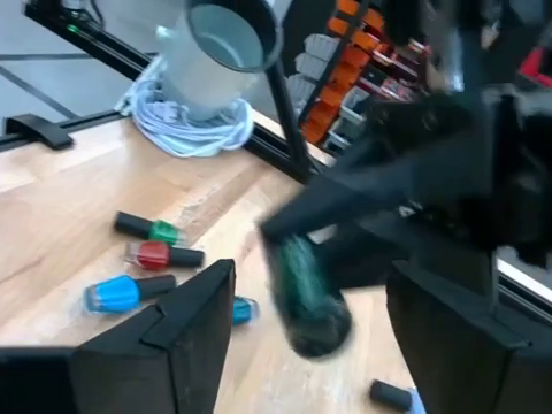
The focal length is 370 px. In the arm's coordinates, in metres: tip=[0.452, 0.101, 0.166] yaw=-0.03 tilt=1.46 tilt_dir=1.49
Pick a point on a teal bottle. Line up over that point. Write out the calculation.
Teal bottle: pixel (305, 292)
Going straight down, the gripper lands at: (308, 272)
Gap right in the picture: about -0.004 m
Gap up in the picture: about -0.013 m
Picture right, in the arm's axes = (cos(yaw), sin(yaw)) = (cos(-0.03), sin(-0.03)) = (1.000, -0.030)
Picture up, in the arm's axes = (-sin(yaw), cos(yaw)) = (0.030, 1.000)
Move = gap right * picture right + gap up * picture up = -0.004 * (1.000, -0.030) + (-0.013) * (0.030, 1.000) = (-0.004, -0.013) m
Target = tip + move = (0.452, 0.101) + (-0.004, -0.013) = (0.448, 0.088) m
Distance to move = sqrt((-0.004)^2 + (-0.013)^2) = 0.014 m
Lined up before the move (within 0.02 m)? 0.014 < 0.02, so yes
